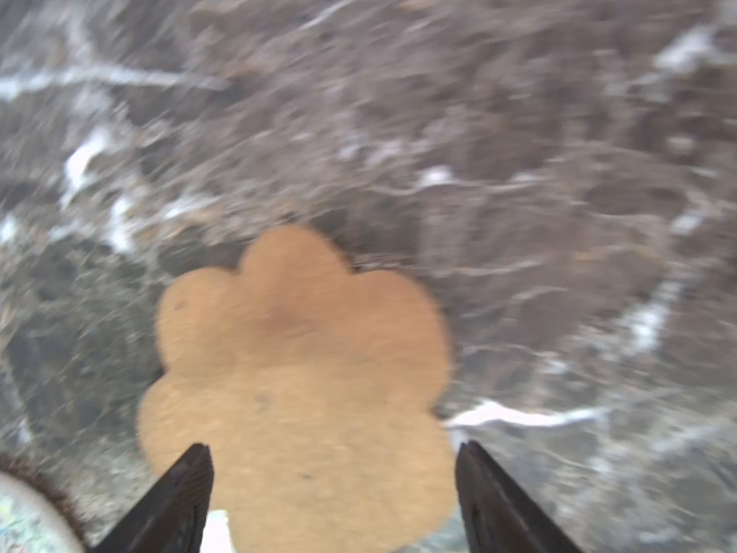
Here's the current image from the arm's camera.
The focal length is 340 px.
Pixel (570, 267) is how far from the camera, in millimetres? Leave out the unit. 134
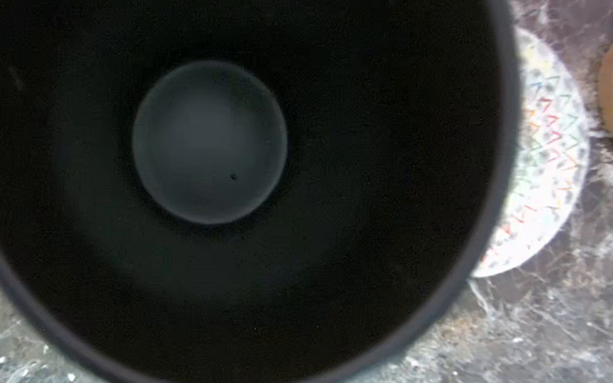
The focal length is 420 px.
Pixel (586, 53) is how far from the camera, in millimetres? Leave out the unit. 215
